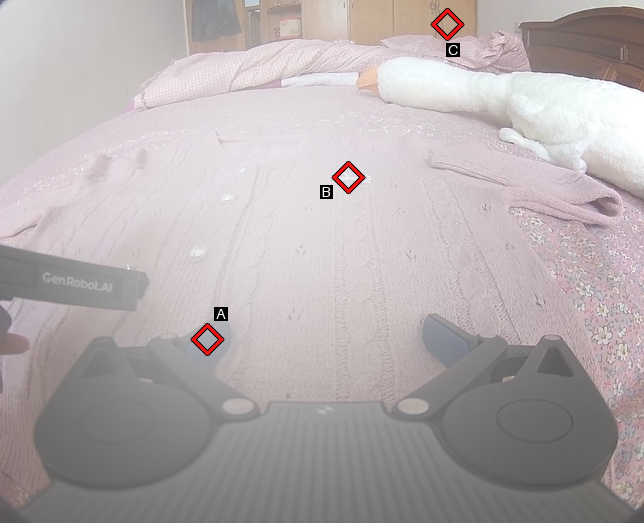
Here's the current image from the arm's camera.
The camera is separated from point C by 200.6 cm.
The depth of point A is 10.7 cm.
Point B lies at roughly 27.1 cm from the camera.
